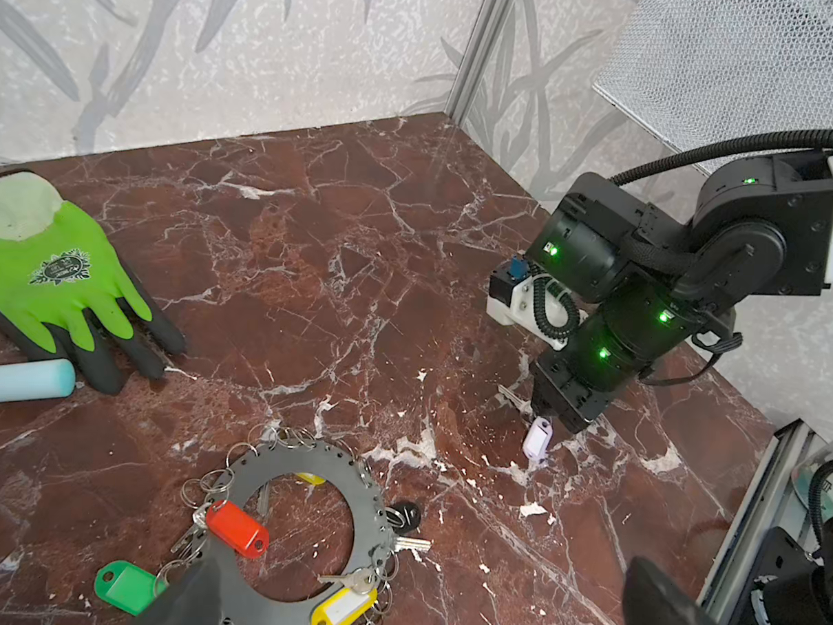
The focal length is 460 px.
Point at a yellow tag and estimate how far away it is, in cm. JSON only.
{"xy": [348, 604], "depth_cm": 32.2}
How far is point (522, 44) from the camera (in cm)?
77.1
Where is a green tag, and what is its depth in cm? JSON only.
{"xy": [122, 584], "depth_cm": 29.5}
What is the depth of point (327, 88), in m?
0.684
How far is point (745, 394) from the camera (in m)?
0.694
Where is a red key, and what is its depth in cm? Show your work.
Pixel: (241, 533)
Opposite edges: (211, 508), (265, 550)
Span in the image = √((265 − 211)² + (550 − 508)²) = 68 px
True span ≈ 4.8 cm
Depth = focal length × true span / span in the image = 460 × 4.8 / 68 = 32.5 cm
